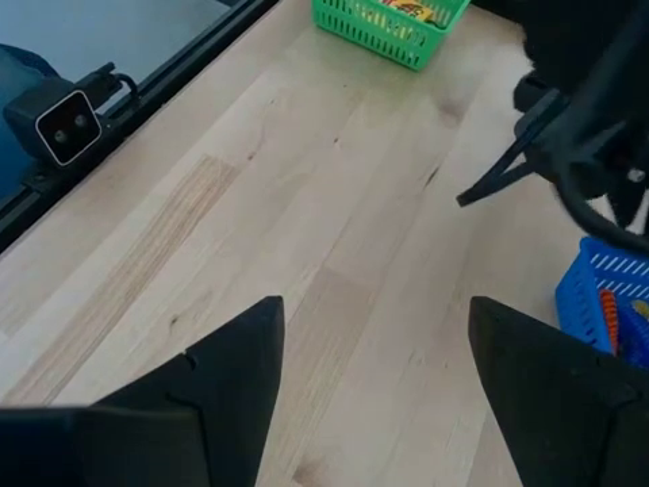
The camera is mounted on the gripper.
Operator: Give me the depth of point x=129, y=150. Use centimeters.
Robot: 34.9 cm
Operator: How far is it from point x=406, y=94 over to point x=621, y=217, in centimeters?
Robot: 22.4 cm
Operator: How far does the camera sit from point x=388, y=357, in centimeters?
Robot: 28.9 cm
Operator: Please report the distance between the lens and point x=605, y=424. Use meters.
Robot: 0.059 m
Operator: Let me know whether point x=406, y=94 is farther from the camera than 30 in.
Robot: No
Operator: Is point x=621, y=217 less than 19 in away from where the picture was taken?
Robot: Yes
